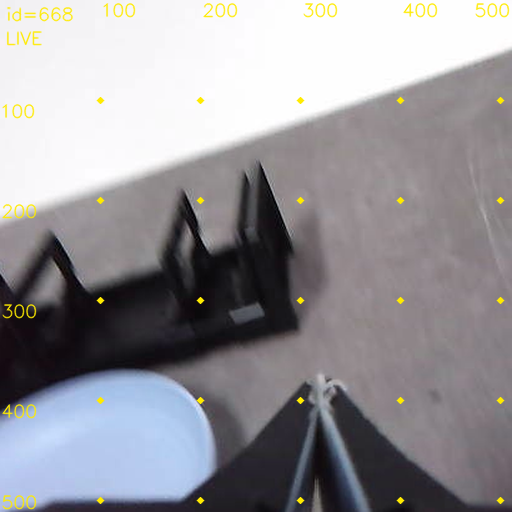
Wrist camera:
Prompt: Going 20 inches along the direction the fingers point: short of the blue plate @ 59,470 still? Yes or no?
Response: No.

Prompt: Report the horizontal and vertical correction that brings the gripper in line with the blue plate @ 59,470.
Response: Left 6.2 inches; down 6.0 inches.

